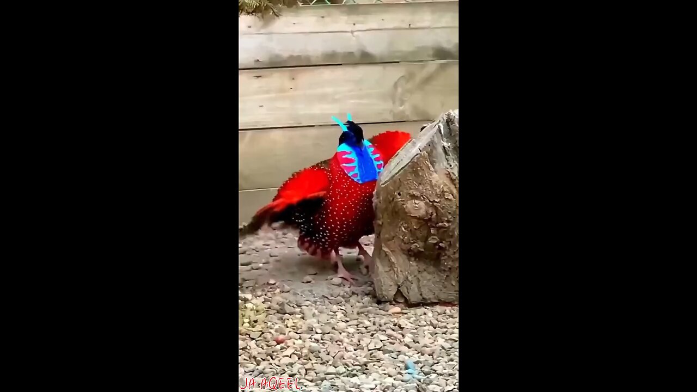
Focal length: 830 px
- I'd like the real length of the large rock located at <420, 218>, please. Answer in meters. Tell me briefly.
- Approximately 0.52 metres.
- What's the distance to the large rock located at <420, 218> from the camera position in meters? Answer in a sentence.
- I'd estimate 2.27 metres.
